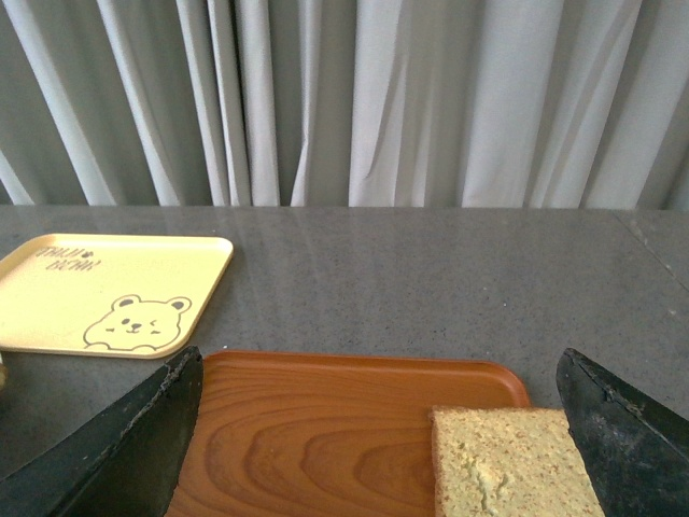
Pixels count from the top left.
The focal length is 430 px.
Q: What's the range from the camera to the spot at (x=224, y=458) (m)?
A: 0.333
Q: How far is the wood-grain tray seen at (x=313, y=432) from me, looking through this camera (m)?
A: 0.351
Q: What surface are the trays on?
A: They are on a dark grey tabletop.
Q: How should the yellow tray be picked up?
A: Grip it by its raised rim and keep it level as you lift.
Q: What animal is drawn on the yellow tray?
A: A bear
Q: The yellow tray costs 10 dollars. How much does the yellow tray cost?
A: 10 dollars
